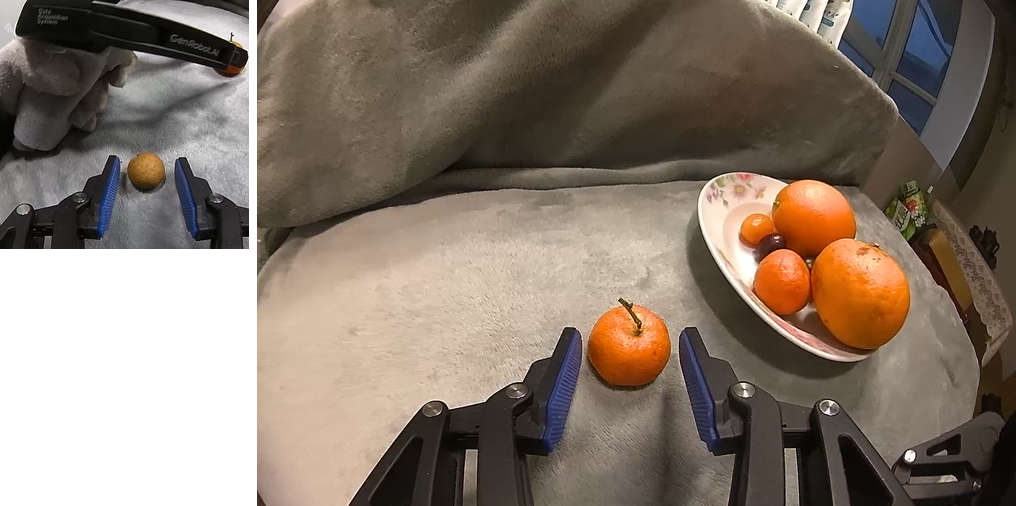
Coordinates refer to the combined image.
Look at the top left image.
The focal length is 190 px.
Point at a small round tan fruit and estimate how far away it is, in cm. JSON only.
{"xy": [146, 170], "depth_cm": 11.5}
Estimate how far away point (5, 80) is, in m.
0.11
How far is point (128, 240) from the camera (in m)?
0.10
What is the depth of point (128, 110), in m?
0.18
